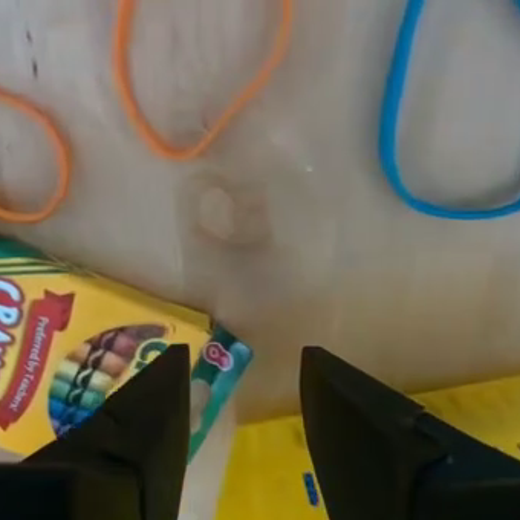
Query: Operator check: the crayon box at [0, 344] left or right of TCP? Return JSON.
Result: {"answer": "left"}
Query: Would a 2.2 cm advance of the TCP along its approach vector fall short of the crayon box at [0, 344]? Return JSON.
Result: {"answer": true}
